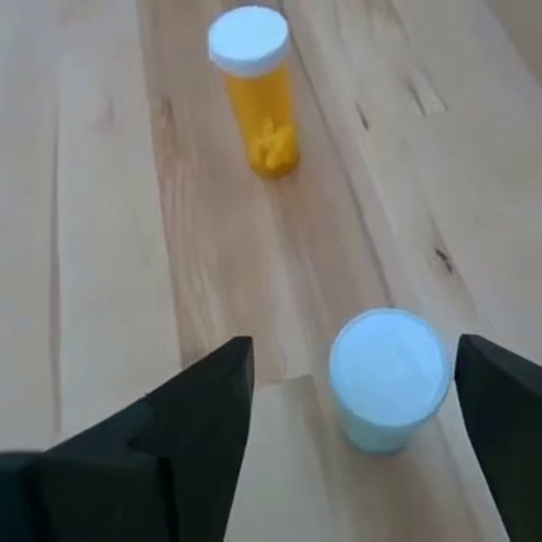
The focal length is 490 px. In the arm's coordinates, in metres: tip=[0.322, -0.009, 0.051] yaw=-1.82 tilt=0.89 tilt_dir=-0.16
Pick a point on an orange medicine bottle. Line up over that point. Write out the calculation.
Orange medicine bottle: pixel (250, 44)
Spot straight below the gripper: (361, 356)
Gap right in the image ≈ -0.030 m
Gap up in the image ≈ 0.100 m
Image right, in the arm's axes = (cos(yaw), sin(yaw)) = (cos(-1.82), sin(-1.82)) = (-0.247, -0.969)
Image up, in the arm's axes = (-sin(yaw), cos(yaw)) = (0.969, -0.247)
Move = gap right * image right + gap up * image up = -0.030 * (-0.247, -0.969) + 0.100 * (0.969, -0.247) = (0.104, 0.004) m
Target = tip + move = (0.322, -0.009) + (0.104, 0.004) = (0.426, -0.005) m
Length of the move = sqrt(0.104^2 + 0.004^2) = 0.104 m
Lined up already (within 0.02 m)? 0.104 >= 0.02, so no
